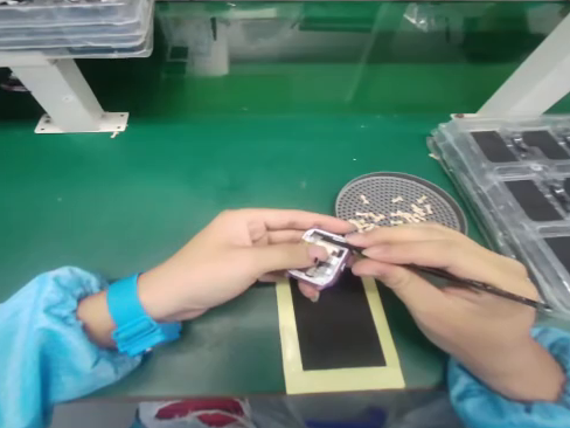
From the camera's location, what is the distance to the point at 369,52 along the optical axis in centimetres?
76.1

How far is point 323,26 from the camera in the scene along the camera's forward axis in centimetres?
71.3

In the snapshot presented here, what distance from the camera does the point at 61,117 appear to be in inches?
13.84

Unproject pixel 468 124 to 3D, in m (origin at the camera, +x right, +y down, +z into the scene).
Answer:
(0.188, -0.123, 0.370)

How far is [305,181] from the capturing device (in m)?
0.381

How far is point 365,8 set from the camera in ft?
2.146

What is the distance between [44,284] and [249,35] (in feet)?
2.484

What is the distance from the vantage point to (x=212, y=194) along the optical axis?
37.0cm

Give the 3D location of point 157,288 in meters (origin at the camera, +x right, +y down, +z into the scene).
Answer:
(-0.078, 0.056, 0.236)

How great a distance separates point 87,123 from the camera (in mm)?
367

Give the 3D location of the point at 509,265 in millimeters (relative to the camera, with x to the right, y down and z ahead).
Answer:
(129, 35, 239)

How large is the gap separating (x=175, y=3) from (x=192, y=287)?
0.693 m

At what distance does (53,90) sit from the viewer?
1.007 feet

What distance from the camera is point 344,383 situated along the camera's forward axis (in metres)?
0.299

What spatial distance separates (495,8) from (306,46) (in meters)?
0.491
